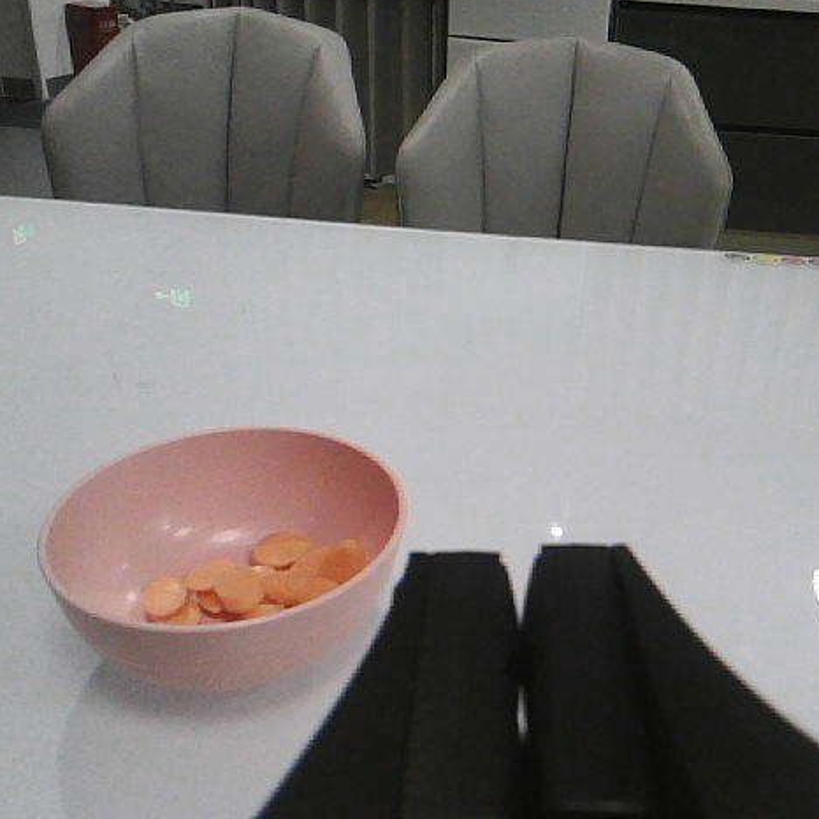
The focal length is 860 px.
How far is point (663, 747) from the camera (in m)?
0.077
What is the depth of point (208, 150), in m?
1.388
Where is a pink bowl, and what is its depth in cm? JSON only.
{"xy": [190, 501], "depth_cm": 37.9}
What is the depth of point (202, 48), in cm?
136.2
